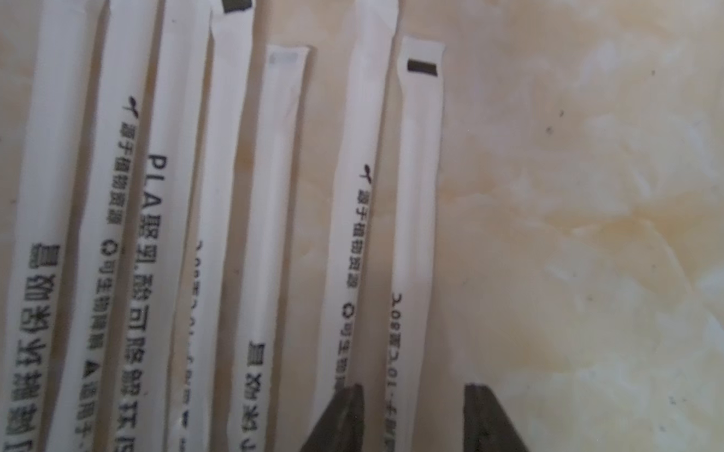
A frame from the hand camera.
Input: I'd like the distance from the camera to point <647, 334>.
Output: 11.1 cm
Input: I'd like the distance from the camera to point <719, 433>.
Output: 10.9 cm
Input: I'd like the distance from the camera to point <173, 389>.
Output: 11.1 cm
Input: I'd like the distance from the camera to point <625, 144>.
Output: 11.4 cm
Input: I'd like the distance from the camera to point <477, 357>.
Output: 11.1 cm
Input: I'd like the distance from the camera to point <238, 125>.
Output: 11.4 cm
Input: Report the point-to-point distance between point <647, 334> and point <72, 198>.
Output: 17.6 cm
